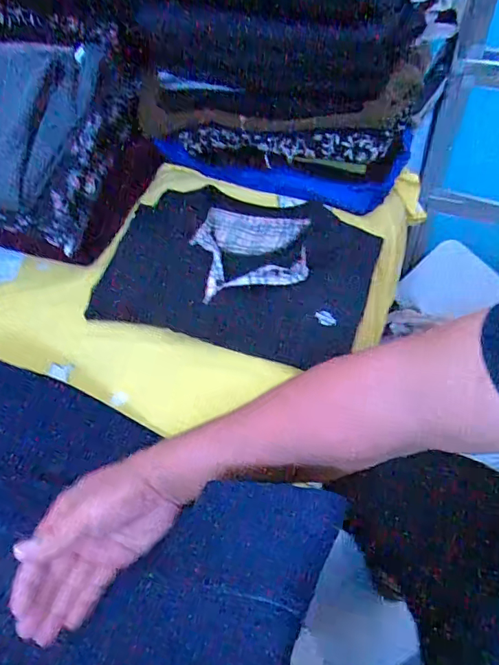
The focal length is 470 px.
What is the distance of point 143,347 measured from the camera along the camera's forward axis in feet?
1.84

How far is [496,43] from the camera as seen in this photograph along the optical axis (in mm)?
592

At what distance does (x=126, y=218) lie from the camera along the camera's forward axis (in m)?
0.68

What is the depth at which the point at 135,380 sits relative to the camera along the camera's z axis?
53.7 cm

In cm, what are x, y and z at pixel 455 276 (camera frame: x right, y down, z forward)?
(49.9, -13.6, 114.9)

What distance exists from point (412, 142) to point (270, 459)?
596 mm

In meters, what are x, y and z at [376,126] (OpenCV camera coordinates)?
(0.181, -0.293, 0.673)

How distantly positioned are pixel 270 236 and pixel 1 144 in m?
0.35

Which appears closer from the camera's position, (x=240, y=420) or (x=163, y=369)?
(x=240, y=420)

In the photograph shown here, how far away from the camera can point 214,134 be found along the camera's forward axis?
68.3cm

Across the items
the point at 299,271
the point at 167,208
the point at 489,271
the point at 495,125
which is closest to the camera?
the point at 299,271

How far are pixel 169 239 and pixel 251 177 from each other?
0.560 ft

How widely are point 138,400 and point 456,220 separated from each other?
0.80 metres

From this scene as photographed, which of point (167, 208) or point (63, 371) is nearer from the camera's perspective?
point (63, 371)

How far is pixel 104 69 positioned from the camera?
0.64 metres

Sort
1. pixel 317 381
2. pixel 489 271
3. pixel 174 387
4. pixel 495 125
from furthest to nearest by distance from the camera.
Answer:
pixel 489 271 → pixel 495 125 → pixel 174 387 → pixel 317 381

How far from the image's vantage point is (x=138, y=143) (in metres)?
0.71

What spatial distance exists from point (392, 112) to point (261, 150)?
0.19 m

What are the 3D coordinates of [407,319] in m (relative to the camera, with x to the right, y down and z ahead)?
(0.413, -0.035, 1.237)

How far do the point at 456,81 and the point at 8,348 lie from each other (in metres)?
0.69

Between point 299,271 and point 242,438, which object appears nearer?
point 242,438

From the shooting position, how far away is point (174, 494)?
0.40 metres

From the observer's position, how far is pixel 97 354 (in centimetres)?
57.1
